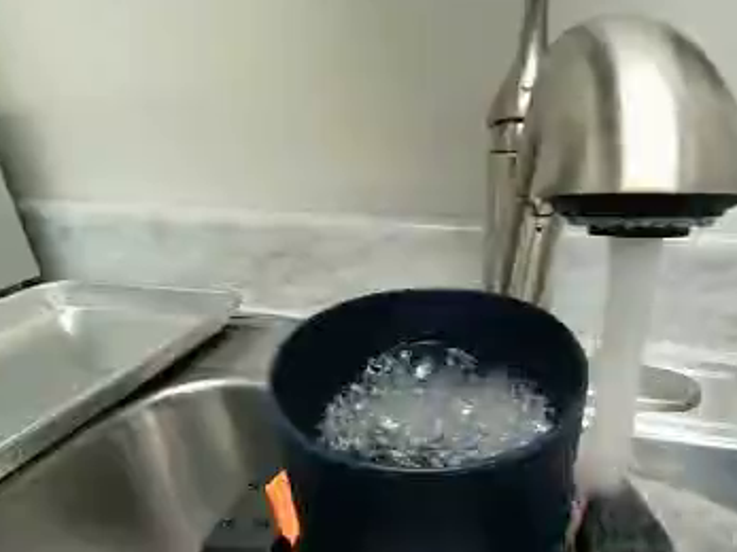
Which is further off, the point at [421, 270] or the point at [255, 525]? The point at [421, 270]
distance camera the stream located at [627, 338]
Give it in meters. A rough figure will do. Around 0.13 m
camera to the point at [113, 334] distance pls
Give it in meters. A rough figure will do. Around 0.50 m
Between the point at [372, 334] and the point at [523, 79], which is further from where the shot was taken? The point at [523, 79]
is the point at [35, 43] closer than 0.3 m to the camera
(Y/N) N
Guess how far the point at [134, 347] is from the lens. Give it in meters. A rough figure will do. Around 0.47 m
